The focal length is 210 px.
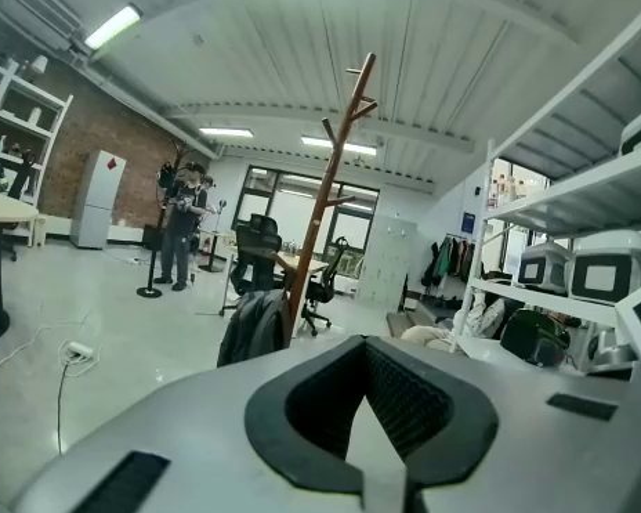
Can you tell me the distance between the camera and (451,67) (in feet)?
4.01

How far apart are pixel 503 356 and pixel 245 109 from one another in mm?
4242

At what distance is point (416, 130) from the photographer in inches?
91.37

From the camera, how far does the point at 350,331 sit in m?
2.56

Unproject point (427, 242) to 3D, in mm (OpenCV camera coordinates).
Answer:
(2209, -265, 3930)

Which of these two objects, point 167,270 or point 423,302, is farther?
point 423,302

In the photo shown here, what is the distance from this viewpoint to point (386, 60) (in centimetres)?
144.5

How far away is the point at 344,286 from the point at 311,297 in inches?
74.10

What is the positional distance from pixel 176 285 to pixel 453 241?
4.71 m

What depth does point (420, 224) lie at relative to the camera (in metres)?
3.98

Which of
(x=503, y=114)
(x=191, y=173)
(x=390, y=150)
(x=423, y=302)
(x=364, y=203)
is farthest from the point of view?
(x=364, y=203)

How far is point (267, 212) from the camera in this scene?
4.85 m

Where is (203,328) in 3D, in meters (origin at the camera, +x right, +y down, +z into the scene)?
(-1.111, 0.682, 1.873)

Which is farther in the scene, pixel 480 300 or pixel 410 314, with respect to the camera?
pixel 410 314

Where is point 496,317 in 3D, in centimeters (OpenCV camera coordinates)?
(122.2, 47.0, 113.9)

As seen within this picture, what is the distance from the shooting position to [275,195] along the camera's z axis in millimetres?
4849

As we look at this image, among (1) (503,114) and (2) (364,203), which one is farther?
(2) (364,203)

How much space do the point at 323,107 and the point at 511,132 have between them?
2560 mm

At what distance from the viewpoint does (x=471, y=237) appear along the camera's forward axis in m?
3.73

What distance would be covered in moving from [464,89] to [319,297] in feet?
9.21

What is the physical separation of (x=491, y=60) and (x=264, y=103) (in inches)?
120.34

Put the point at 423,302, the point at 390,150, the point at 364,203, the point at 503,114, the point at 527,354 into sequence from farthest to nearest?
1. the point at 364,203
2. the point at 423,302
3. the point at 390,150
4. the point at 503,114
5. the point at 527,354

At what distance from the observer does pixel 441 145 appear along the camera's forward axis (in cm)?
225.7
